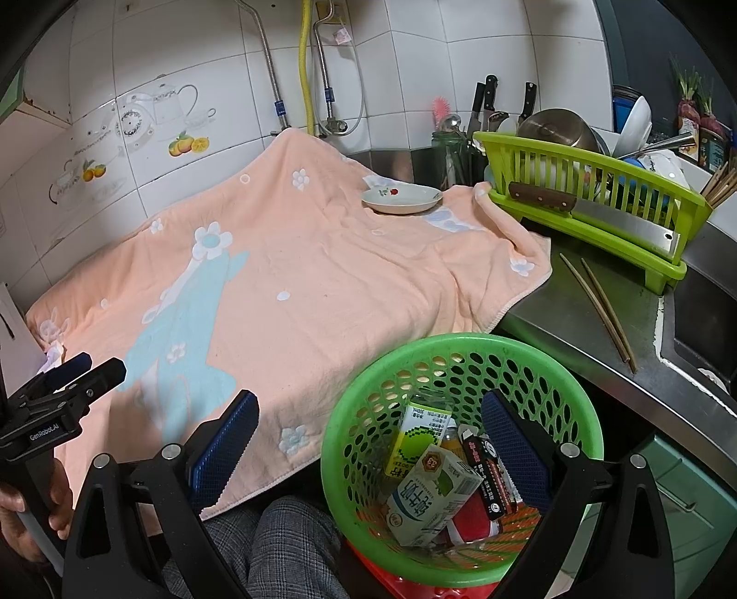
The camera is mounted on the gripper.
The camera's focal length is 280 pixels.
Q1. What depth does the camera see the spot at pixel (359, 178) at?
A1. about 25.0 inches

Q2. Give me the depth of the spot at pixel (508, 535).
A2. about 8.0 inches

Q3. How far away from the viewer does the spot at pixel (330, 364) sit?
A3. about 10.7 inches

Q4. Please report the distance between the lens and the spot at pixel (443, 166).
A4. about 25.3 inches

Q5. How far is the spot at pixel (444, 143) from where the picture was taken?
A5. about 23.9 inches

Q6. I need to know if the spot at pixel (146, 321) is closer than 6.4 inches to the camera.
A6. no

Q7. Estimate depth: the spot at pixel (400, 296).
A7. about 13.2 inches

